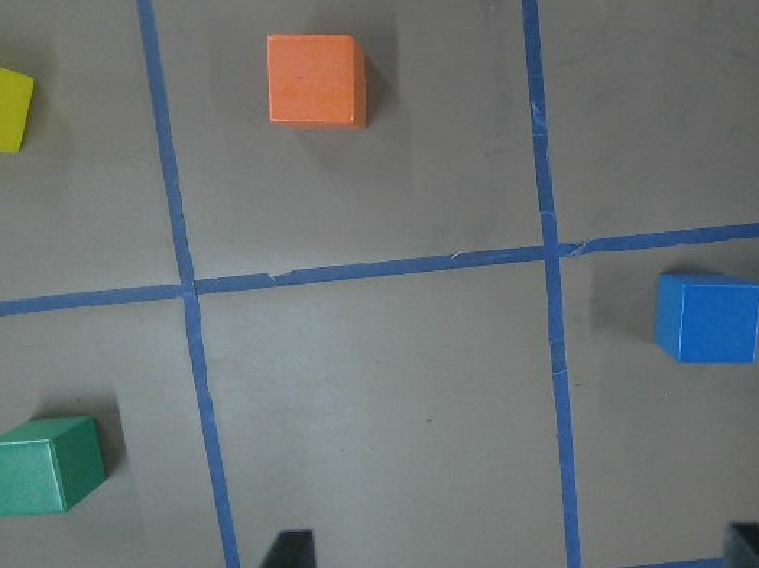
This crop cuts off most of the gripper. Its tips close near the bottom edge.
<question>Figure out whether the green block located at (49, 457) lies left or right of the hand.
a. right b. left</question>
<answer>b. left</answer>
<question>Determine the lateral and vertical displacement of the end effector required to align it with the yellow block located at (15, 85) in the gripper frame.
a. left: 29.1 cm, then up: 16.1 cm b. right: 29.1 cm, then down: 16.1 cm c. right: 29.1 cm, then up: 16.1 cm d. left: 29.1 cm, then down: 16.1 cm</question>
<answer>a. left: 29.1 cm, then up: 16.1 cm</answer>
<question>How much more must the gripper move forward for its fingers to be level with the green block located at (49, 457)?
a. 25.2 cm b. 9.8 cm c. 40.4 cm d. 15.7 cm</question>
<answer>a. 25.2 cm</answer>
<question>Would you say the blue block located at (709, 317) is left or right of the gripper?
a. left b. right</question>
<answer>b. right</answer>
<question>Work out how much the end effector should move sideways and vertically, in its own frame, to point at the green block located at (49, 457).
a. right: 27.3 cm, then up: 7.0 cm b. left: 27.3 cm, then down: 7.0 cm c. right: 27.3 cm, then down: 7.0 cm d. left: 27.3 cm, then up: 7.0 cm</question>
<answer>b. left: 27.3 cm, then down: 7.0 cm</answer>
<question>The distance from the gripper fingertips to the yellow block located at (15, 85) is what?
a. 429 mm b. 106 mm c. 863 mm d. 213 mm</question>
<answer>a. 429 mm</answer>
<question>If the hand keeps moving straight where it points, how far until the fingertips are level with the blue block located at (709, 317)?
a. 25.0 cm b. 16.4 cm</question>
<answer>a. 25.0 cm</answer>
